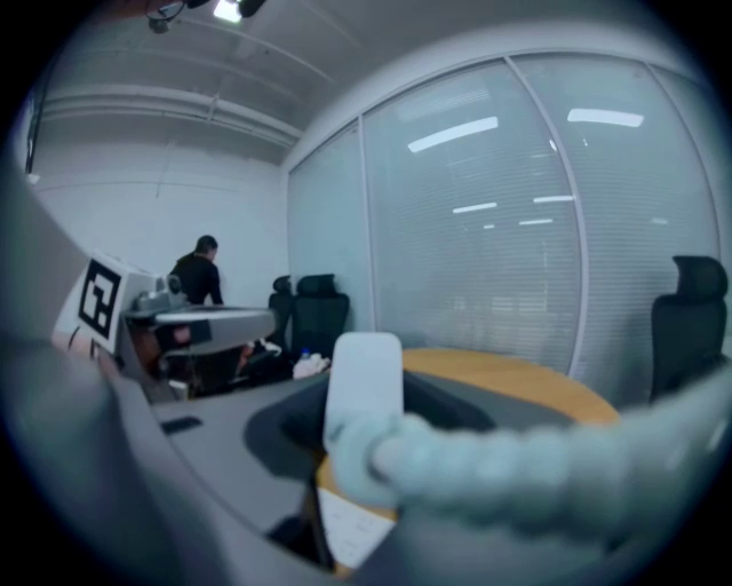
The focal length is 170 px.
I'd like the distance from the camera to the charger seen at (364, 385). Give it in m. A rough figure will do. Looks like 0.07 m.
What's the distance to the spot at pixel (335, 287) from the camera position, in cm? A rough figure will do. Somewhere near 129 cm.
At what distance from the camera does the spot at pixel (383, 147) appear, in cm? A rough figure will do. The camera is 92 cm from the spot at pixel (383, 147).
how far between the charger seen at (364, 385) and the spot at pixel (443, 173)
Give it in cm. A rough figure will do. I get 98 cm.
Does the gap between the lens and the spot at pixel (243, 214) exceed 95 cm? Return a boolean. true
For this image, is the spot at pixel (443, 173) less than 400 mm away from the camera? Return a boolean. false
